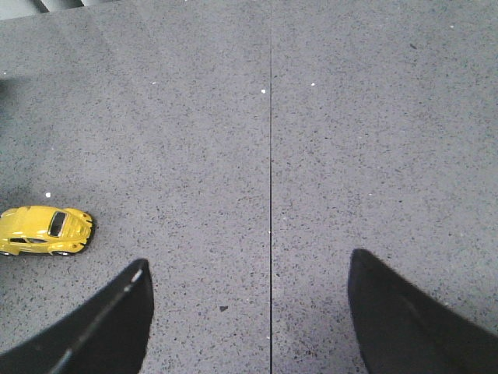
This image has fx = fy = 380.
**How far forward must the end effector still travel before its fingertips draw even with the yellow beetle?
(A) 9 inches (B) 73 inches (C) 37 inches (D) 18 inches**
(A) 9 inches

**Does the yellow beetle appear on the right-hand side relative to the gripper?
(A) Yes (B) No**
(B) No

